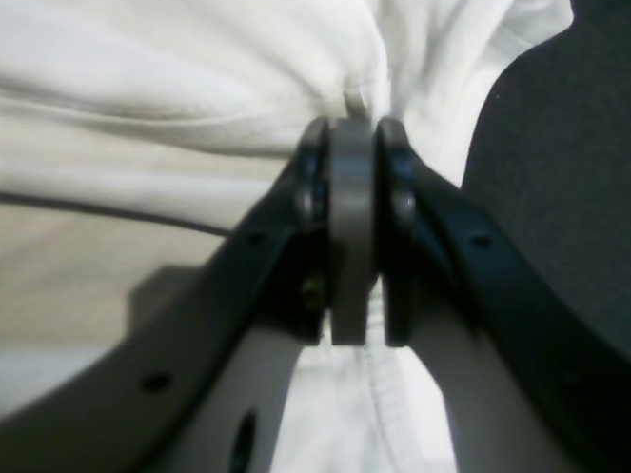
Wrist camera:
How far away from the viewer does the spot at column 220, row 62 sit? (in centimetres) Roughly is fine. Estimated at 12 centimeters.
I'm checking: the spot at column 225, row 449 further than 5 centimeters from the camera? yep
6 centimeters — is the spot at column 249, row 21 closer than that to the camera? nope
